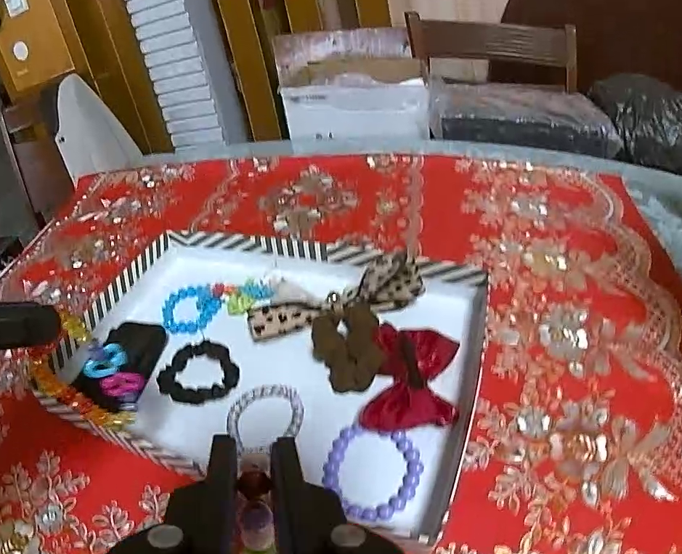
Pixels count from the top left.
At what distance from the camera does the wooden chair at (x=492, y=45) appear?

The wooden chair at (x=492, y=45) sits about 846mm away.

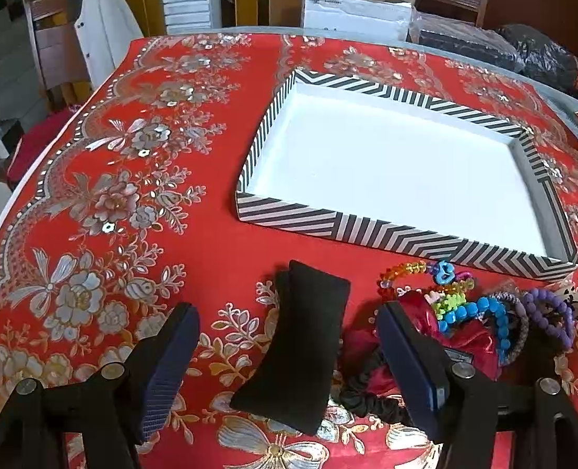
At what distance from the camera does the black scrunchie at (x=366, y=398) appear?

The black scrunchie at (x=366, y=398) sits about 176mm away.

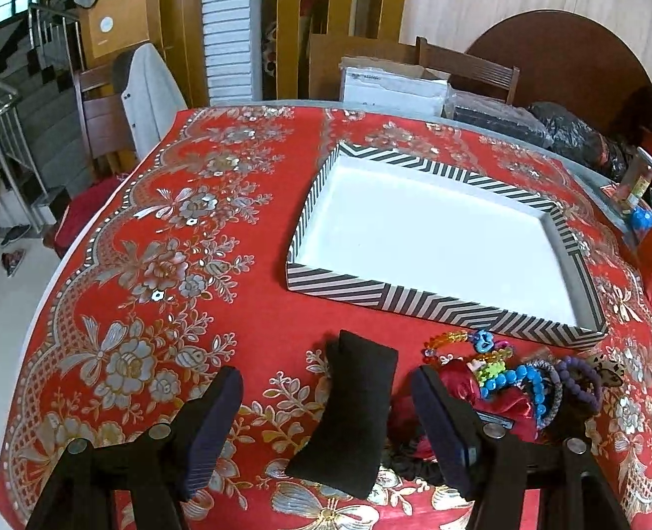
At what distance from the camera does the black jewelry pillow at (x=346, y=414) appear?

The black jewelry pillow at (x=346, y=414) sits about 168mm away.

